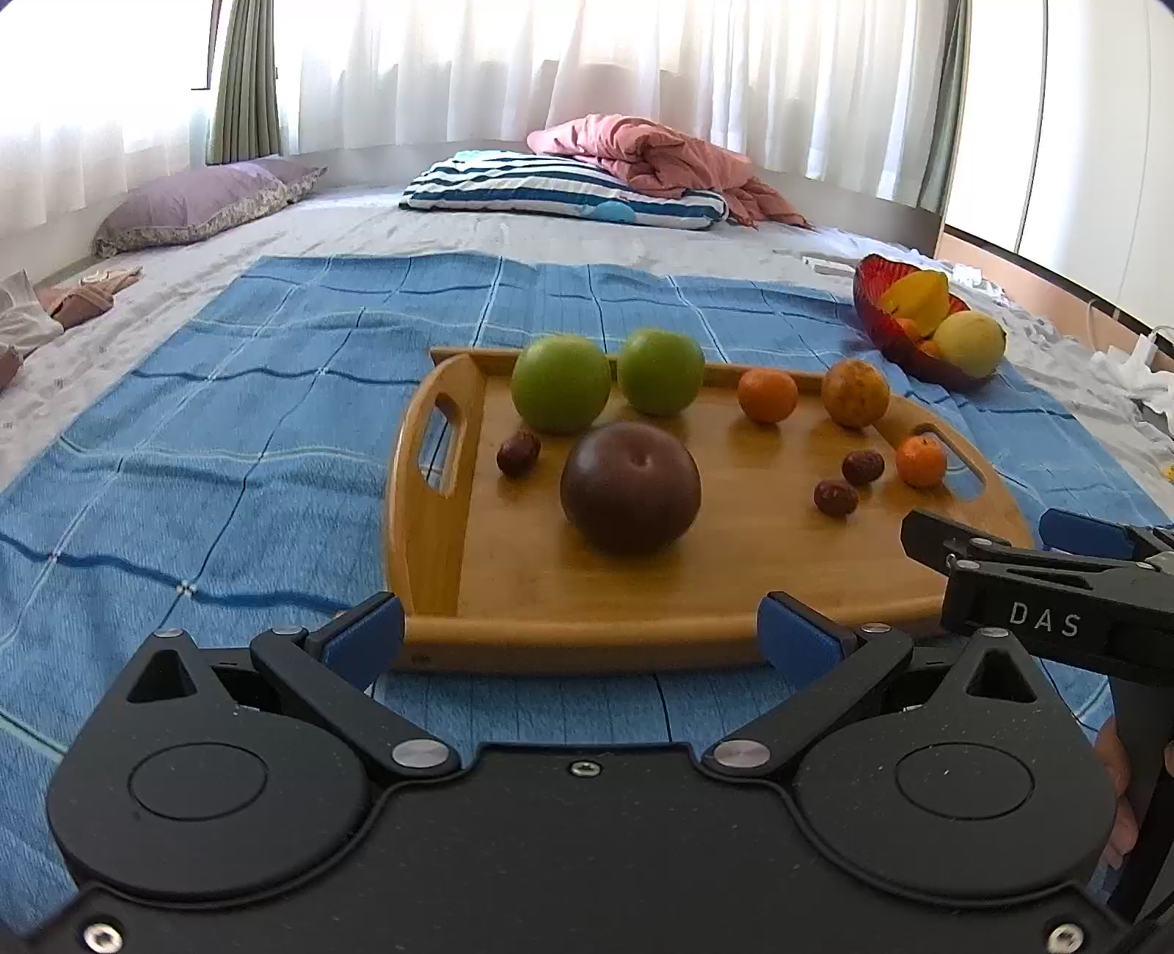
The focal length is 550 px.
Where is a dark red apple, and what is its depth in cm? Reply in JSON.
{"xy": [629, 488], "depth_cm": 23.1}
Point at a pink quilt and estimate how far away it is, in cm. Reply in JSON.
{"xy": [658, 160], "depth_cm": 103.7}
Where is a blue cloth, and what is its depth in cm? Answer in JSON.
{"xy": [213, 498], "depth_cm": 25.5}
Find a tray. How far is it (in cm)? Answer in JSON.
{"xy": [499, 584], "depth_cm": 22.8}
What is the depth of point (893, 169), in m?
1.468
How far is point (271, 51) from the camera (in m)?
1.062
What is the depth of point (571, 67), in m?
1.316
